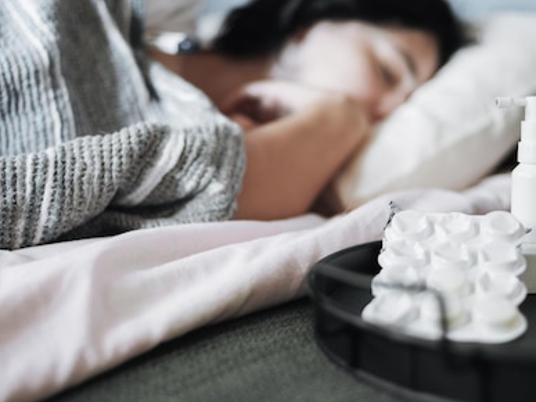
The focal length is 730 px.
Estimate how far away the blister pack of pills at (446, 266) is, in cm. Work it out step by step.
Edges: (371, 289), (526, 289)
Real size: about 9.4 cm
Size in pixels = 526 - 371 = 155 px
Depth = focal length * real size / size in pixels = 730 * 9.4 / 155 = 44.3 cm
